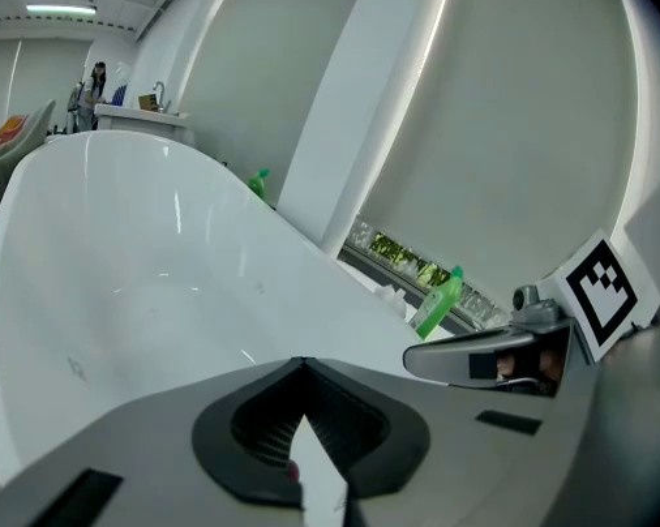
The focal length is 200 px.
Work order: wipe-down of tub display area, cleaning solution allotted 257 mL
Query: Estimate the real-world distance between the tub at column 141, row 283 and the spot at pixel column 414, row 168.
Result: about 102.2 cm
Query: the depth at the tub at column 141, row 283?
Result: about 53.6 cm
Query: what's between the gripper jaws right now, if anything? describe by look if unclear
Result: something white and pointed
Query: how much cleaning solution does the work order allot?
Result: The work order allots 257 mL of cleaning solution.
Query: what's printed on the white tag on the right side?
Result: It has a thick black square border with a blocky black and white pattern inside.
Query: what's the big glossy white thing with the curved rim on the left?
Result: a bathtub
